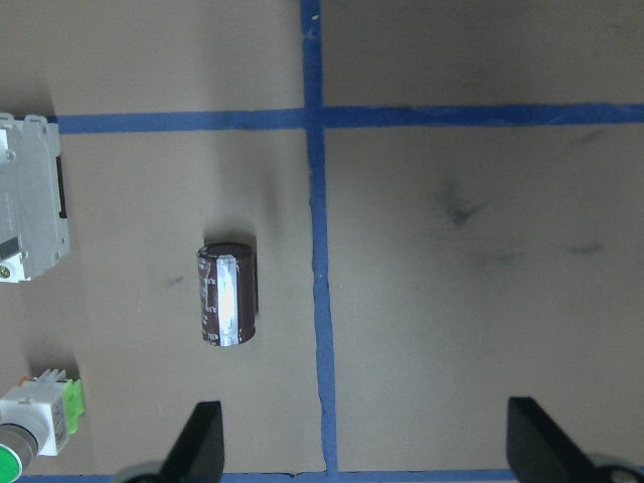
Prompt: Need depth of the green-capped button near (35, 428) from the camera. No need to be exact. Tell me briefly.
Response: Roughly 26 centimeters from the viewpoint.

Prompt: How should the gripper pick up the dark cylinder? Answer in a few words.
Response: Grip gently across its sides.

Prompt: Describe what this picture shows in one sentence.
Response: A tabletop marked with blue tape lines holds a dark cylindrical component, a grey module and a green-capped button, with black gripper fingers at the bottom edge.

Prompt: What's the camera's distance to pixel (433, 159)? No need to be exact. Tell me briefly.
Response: The camera is 25 centimeters from pixel (433, 159).

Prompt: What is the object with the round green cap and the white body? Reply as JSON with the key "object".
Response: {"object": "push button"}

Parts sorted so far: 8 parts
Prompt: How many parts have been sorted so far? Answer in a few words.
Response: 8 parts

